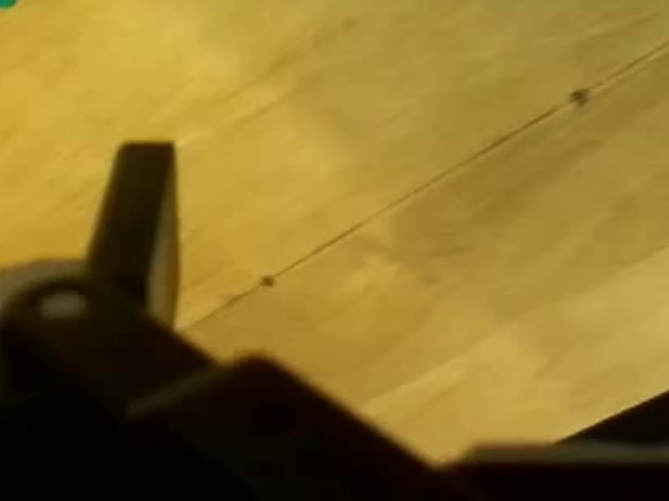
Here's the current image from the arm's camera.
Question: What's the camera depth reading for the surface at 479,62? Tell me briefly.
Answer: Roughly 46.2 cm from the viewpoint.

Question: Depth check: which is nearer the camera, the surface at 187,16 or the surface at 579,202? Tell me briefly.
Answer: Going with the surface at 187,16.

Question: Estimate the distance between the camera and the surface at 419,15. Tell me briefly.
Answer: Approximately 44.4 cm.

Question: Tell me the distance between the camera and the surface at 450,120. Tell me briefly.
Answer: Roughly 48.2 cm.

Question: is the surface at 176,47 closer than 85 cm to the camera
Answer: Yep

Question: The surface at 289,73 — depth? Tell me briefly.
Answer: The surface at 289,73 sits about 45.7 cm away.

